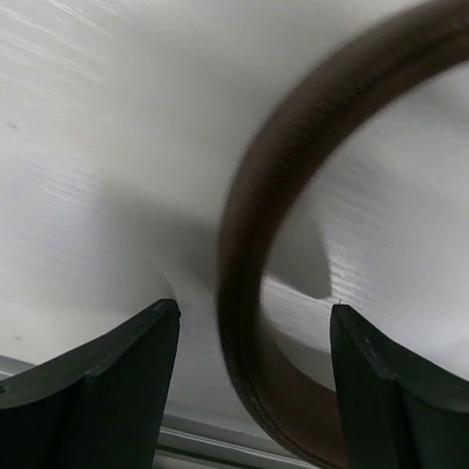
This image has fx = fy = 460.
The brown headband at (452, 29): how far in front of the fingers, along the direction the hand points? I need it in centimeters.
1.9
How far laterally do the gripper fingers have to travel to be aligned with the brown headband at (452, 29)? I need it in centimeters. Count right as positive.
4.6
